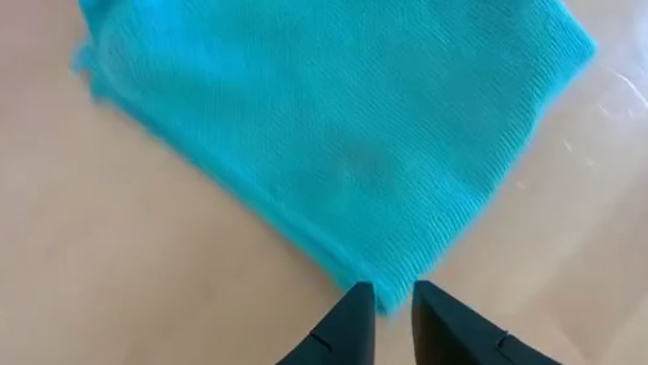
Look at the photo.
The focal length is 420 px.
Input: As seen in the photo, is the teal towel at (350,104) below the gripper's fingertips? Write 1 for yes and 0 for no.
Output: 0.
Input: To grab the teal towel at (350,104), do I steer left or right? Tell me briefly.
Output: I'm going with left.
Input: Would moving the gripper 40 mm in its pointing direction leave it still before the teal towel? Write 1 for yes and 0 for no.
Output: 1
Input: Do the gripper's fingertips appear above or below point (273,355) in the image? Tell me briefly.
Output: In the image, the gripper's fingertips are above point (273,355).
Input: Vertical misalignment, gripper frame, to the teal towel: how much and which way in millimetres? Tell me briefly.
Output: Roughly 47 mm up.
